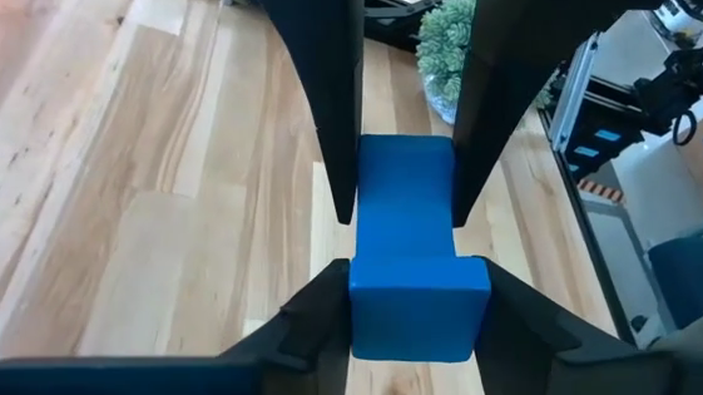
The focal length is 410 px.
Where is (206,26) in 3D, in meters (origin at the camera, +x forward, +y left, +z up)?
(0.407, 0.141, 0.166)

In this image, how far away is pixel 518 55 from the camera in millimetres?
103

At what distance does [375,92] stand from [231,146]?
0.179 m

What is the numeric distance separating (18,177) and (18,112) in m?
0.055

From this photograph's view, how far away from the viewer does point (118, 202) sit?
28.6 centimetres

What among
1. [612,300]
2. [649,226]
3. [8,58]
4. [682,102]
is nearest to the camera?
[8,58]

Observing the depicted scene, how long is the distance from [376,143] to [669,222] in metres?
2.586

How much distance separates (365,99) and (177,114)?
0.187 m

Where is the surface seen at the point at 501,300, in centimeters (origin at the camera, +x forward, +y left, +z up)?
(7.9, -3.0, -2.1)

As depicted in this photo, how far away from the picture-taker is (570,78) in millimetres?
519

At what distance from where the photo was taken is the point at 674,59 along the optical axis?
1.948 feet

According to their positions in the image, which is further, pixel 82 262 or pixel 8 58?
pixel 8 58

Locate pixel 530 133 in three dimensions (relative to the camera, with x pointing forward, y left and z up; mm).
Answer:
(518, -234, 83)

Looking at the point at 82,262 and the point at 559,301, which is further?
the point at 559,301

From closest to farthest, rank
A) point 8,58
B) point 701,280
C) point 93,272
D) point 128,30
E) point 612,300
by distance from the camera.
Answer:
point 93,272 < point 8,58 < point 128,30 < point 612,300 < point 701,280

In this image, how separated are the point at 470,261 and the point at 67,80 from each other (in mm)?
354

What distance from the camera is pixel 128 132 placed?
1.041ft

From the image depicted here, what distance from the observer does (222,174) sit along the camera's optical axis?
0.326 m

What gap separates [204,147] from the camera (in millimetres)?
333

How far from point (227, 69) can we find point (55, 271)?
22.2cm

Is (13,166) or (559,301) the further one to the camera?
(559,301)

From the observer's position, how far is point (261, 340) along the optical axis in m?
0.063

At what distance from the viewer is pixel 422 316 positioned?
0.087 m
